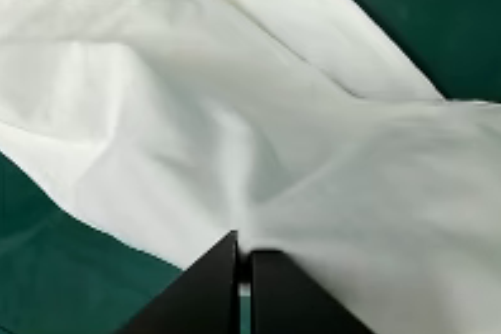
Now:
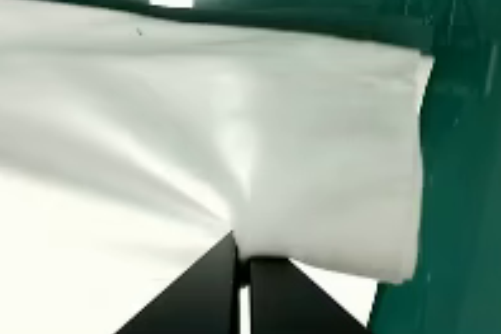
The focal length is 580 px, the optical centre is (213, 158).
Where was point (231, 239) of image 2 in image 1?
on the gripper
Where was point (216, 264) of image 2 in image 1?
on the gripper
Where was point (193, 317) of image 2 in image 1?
on the gripper
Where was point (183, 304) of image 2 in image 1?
on the gripper
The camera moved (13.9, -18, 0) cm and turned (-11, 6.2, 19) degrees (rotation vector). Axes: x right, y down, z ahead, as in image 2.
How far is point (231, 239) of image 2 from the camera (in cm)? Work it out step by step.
Match in image 1: it moves with the camera, so can't triangulate
Depth ≈ 15.8 cm
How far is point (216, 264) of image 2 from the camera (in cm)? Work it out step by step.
Match in image 1: it moves with the camera, so can't triangulate
Depth ≈ 14.0 cm
